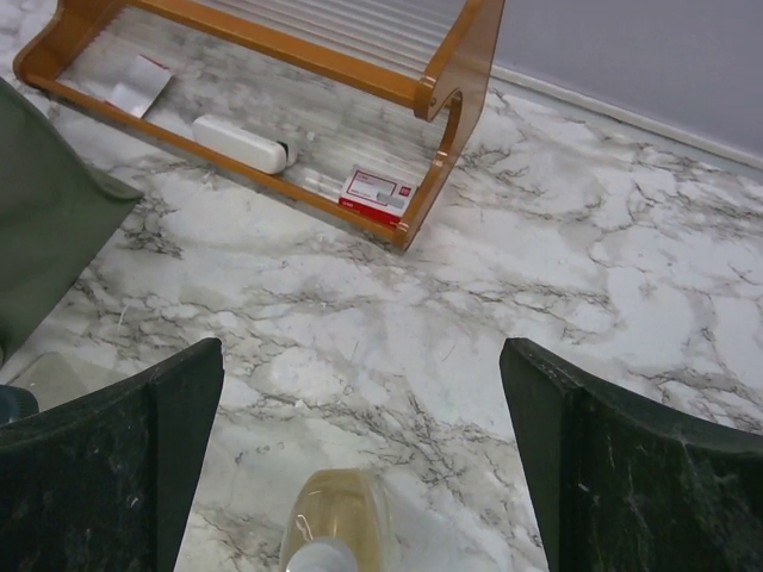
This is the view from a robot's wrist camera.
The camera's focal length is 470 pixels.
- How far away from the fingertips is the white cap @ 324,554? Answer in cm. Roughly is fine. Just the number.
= 11
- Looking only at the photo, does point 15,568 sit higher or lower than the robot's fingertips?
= lower
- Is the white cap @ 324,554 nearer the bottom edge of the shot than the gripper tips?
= yes
